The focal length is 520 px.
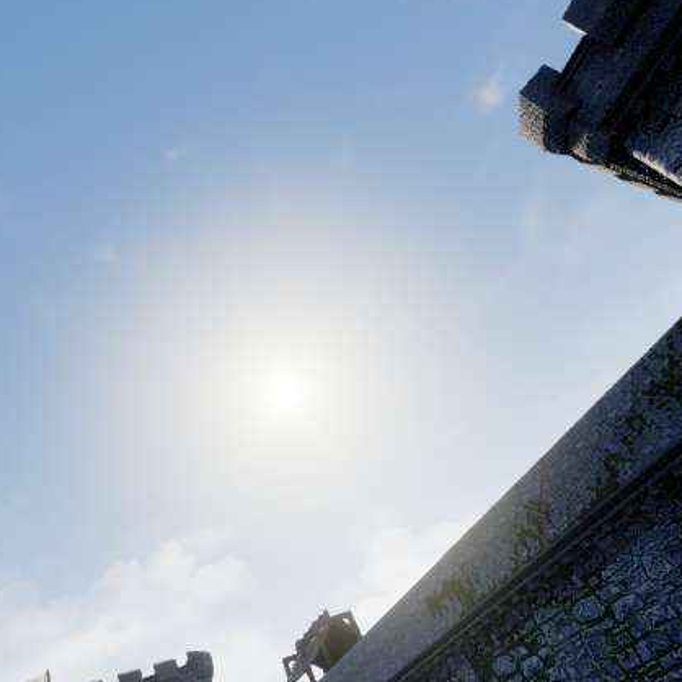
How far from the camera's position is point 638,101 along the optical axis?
14033mm

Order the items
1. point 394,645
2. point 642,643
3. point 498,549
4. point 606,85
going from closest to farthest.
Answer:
point 606,85 → point 642,643 → point 498,549 → point 394,645

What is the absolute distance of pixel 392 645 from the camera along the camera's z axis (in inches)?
961

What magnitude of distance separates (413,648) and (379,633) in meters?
2.61

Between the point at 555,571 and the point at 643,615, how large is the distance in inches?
120

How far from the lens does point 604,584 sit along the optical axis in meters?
16.8

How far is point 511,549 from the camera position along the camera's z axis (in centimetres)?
1931

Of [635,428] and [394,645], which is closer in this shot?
[635,428]

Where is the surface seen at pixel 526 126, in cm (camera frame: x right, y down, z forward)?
(548, -618, 1669)

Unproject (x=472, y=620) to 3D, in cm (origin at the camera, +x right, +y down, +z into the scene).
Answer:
(551, 1189, 2071)

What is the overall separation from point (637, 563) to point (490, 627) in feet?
23.1

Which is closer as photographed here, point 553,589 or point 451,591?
point 553,589

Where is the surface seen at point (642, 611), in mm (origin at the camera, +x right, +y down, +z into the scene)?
(9560, 8679, 15802)

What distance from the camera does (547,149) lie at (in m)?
16.4

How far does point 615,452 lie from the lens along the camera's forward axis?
16499mm

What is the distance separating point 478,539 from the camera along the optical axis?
20.6 meters

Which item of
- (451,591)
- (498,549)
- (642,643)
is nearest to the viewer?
(642,643)

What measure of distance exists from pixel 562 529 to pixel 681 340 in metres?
7.29

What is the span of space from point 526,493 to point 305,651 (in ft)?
78.1

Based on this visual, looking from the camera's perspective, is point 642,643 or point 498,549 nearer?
point 642,643

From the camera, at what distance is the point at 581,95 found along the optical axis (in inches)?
598

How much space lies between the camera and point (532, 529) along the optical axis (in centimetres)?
1865

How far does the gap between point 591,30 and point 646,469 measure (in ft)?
39.7
